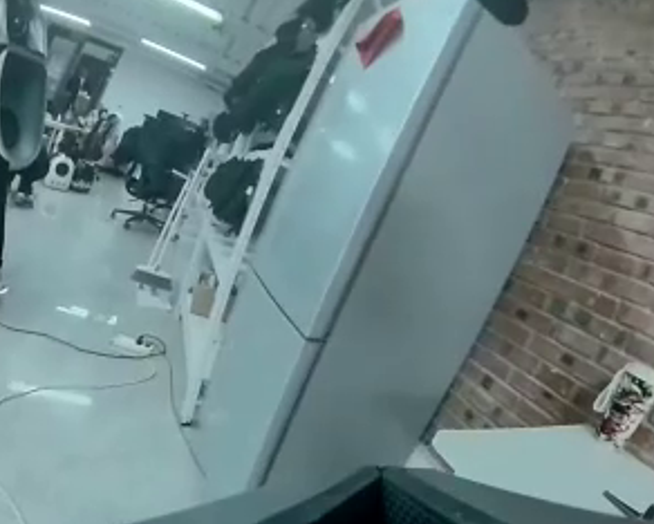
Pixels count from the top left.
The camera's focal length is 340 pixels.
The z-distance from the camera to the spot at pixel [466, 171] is 676 millimetres.
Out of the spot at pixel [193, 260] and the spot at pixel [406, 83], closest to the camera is the spot at pixel [406, 83].
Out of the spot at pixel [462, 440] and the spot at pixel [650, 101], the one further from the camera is the spot at pixel [650, 101].
